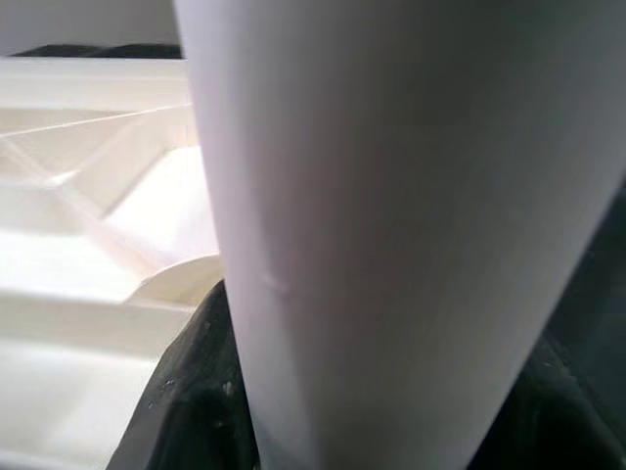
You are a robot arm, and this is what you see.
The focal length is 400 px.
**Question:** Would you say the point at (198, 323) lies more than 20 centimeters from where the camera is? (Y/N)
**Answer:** N

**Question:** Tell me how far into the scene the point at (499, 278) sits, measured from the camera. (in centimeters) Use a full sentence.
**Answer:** The camera sees the point at (499, 278) at a depth of 5.3 centimeters.

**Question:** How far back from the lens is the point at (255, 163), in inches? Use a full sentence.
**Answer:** From the viewpoint of this photo, the point at (255, 163) is 1.9 inches away.

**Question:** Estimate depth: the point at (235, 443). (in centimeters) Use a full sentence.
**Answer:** The z-distance from the camera to the point at (235, 443) is 5.9 centimeters.

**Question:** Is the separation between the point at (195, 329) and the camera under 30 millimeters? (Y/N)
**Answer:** N

